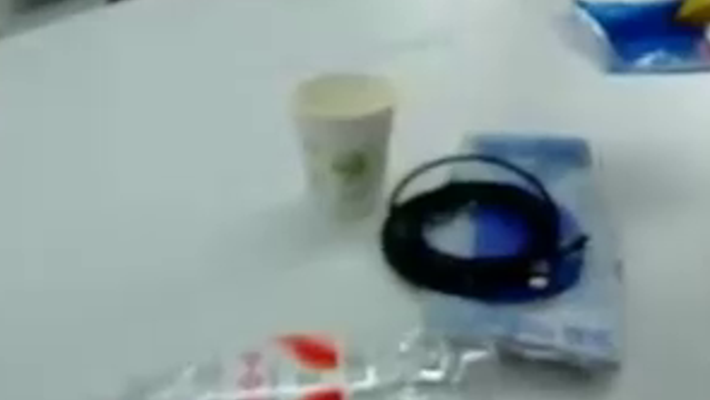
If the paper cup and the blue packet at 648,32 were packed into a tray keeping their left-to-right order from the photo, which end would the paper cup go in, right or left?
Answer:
Left.
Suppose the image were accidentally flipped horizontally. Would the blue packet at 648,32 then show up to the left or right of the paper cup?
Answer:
Left.
